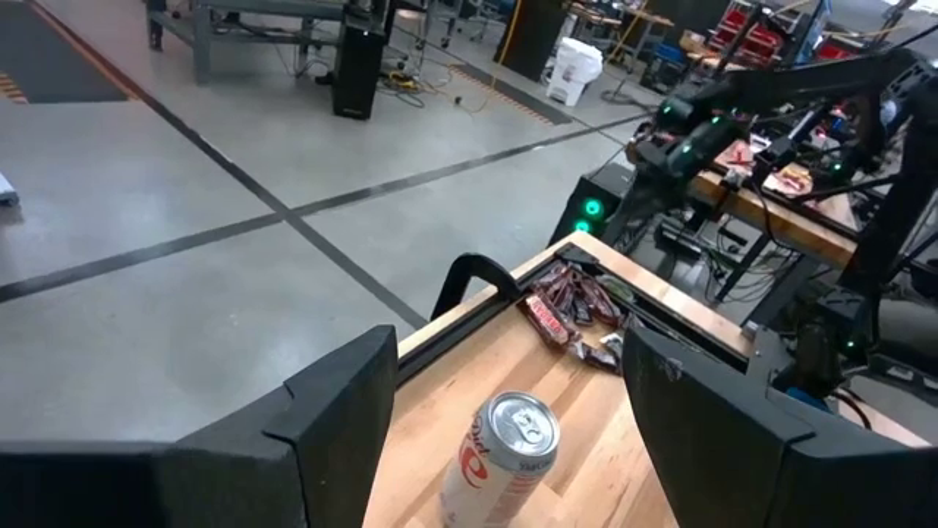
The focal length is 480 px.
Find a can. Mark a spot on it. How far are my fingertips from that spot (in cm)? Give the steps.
Where the fingertips would meet: at (516, 351), depth: about 11.0 cm
Can: at (506, 455), depth: about 32.0 cm
Ahead = object depth - fingertip depth = 32.0 - 11.0 = 21.0 cm
Right of the fingertips: about 1.3 cm
Down from the fingertips: about 10.7 cm
Distance = sqrt(ahead^2 + right^2 + down^2) = sqrt(21.0^2 + 1.3^2 + 10.7^2) = 23.6 cm
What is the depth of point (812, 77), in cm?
59.3
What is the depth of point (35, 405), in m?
1.184
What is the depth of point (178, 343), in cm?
145.6
